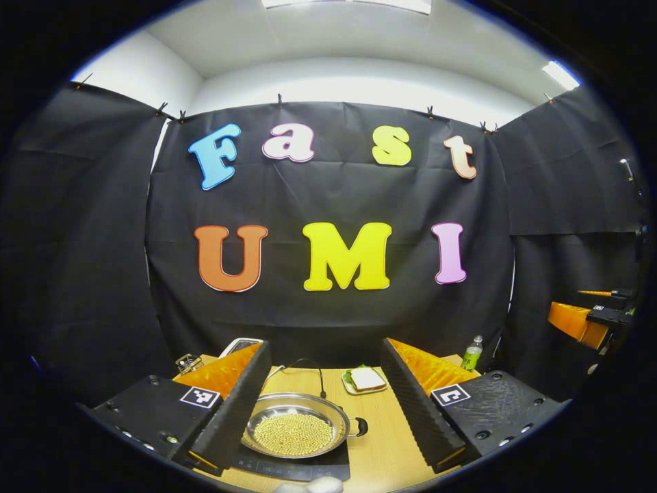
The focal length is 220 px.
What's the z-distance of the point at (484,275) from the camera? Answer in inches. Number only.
31.6
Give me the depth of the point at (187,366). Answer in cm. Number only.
47.6
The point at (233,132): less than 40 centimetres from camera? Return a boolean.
False
